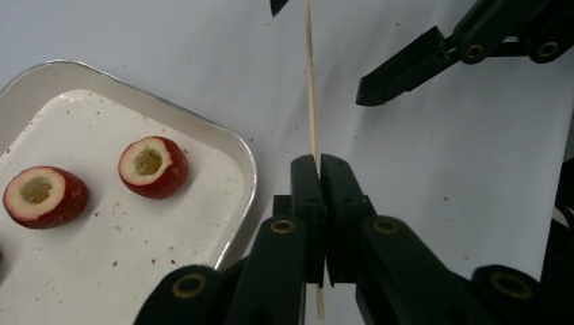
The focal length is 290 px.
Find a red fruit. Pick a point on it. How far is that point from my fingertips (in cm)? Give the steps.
Where the fingertips would meet: at (312, 182), depth ≈ 11.4 cm
Red fruit: at (46, 192), depth ≈ 14.0 cm
Ahead = object depth − fingertip depth = 14.0 − 11.4 = 2.6 cm
Right of the fingertips ≈ -12.5 cm
Down from the fingertips ≈ 0.7 cm
Straight-line distance = √(ahead² + right² + down²) = √(2.6² + (-12.5)² + 0.7²) = 12.8 cm
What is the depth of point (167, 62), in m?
0.184
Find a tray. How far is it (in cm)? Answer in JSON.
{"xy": [84, 268], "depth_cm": 14.3}
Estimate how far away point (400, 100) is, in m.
0.171
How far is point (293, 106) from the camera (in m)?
0.172
